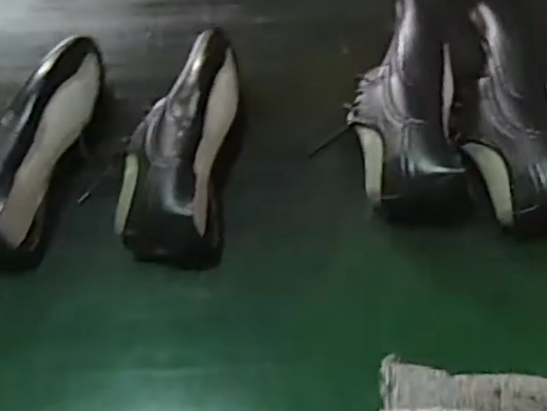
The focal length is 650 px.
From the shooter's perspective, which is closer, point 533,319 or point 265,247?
point 533,319

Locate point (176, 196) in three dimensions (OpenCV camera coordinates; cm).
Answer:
(-9.1, -0.8, 61.1)

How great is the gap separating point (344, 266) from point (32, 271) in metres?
0.32

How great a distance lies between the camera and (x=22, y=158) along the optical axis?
0.64m

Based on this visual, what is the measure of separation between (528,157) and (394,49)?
0.18m

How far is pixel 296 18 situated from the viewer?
86.8 cm

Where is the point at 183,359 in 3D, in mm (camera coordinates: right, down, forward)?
(-84, 144, 607)

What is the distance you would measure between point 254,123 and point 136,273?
9.00 inches

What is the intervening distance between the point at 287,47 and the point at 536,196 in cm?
37.3

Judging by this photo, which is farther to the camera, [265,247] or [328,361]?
[265,247]

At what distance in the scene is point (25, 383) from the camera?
0.59m

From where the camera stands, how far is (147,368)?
0.60m

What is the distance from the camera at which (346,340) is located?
617mm

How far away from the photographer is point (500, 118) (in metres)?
0.66

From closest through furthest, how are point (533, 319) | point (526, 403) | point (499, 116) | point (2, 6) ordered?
point (526, 403) → point (533, 319) → point (499, 116) → point (2, 6)

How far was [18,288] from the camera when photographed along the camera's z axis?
654 mm

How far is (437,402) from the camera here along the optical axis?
50.7cm

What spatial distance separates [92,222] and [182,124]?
0.14 meters

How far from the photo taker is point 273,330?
24.73 inches

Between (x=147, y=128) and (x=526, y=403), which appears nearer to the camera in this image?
(x=526, y=403)

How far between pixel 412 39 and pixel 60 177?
40.4 cm

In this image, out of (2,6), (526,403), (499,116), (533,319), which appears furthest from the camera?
(2,6)

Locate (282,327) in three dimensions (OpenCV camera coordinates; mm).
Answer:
(9, 118, 629)
